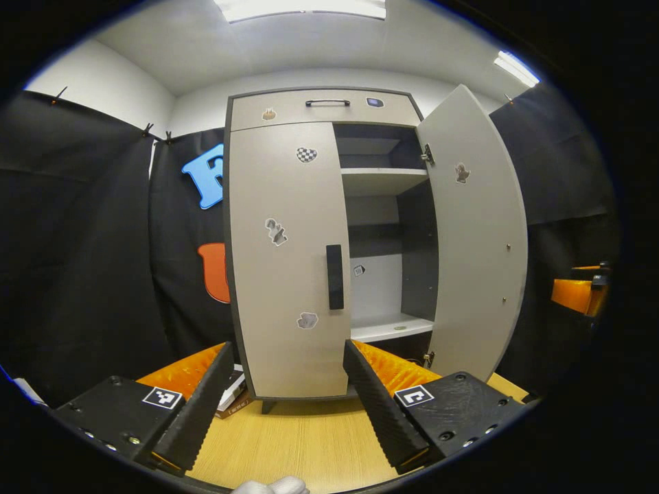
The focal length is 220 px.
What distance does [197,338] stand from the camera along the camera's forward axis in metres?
0.92

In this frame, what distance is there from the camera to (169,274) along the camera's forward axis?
0.88m

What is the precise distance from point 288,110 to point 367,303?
77.6 cm

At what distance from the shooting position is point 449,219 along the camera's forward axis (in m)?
0.48

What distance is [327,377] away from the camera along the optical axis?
49.9cm

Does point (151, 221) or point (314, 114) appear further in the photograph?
point (151, 221)

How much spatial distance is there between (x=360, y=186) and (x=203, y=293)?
902mm

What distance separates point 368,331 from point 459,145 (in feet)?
1.95

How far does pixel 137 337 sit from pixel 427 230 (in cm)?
124.1

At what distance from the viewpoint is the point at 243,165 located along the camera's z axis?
1.475 feet

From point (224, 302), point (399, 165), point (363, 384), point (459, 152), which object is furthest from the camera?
point (224, 302)

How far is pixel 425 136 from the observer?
48.4 centimetres

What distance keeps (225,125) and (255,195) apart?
0.25 metres

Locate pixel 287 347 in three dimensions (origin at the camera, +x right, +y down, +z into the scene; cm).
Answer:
(-9.3, 27.9, 47.6)

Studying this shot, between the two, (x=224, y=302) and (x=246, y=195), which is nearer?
(x=246, y=195)

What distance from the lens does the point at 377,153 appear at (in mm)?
736

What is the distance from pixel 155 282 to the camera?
2.829ft

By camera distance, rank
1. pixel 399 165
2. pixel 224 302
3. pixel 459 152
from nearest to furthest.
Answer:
pixel 459 152 → pixel 399 165 → pixel 224 302

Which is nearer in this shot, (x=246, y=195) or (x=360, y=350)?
(x=360, y=350)

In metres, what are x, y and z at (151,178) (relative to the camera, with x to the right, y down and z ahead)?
(-0.913, -0.430, 0.818)

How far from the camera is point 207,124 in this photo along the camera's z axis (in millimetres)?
1174

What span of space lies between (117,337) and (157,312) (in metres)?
0.28

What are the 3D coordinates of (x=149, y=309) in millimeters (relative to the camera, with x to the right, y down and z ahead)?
(-826, 341, 734)
